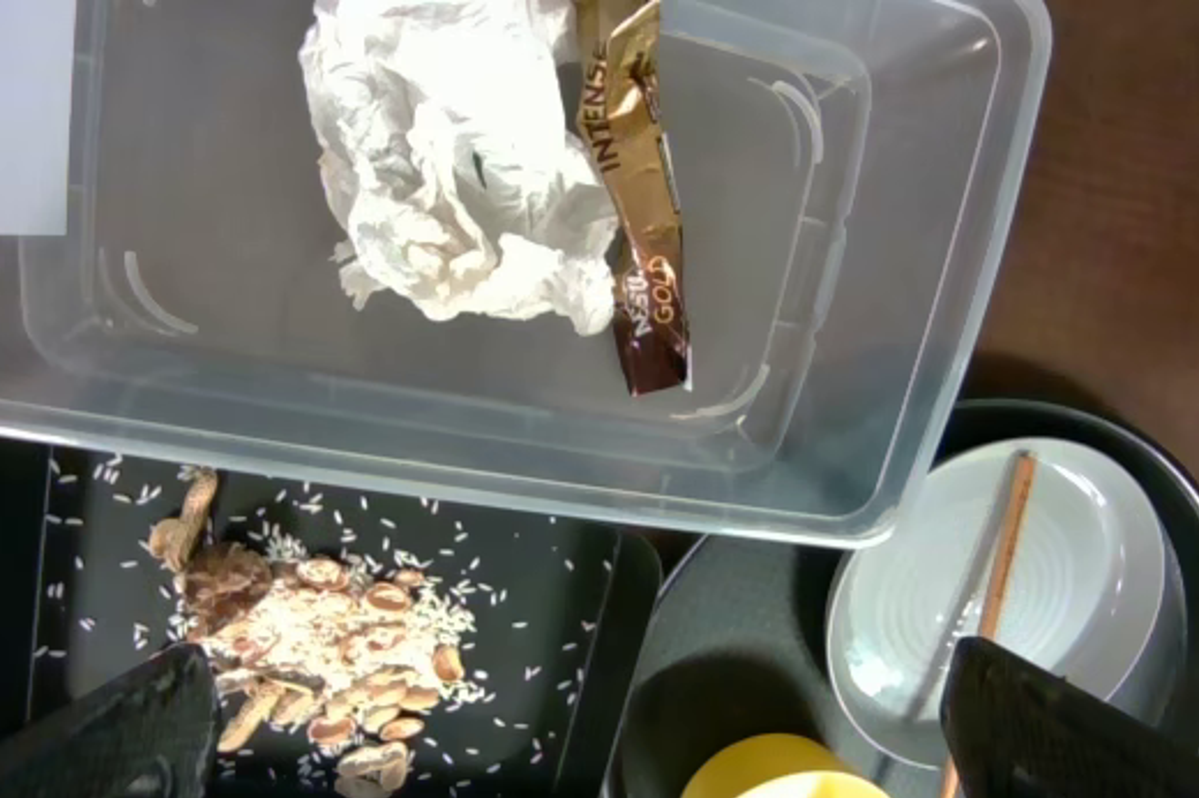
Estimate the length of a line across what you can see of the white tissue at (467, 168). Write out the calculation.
Actual span ≈ 10.1 cm
Edge pixels: (319, 168), (591, 168)
Apparent span = 591 − 319 = 272 px
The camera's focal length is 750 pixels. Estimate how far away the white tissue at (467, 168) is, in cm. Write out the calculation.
Distance = focal length × actual span / apparent span = 750 × 10.1 / 272 = 27.8 cm
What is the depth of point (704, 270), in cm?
33.2
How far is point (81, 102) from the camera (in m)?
0.28
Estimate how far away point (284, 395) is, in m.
0.31
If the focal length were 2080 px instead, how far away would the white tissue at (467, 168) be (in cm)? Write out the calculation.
Distance = focal length × actual span / apparent span = 2080 × 10.1 / 272 = 77.2 cm
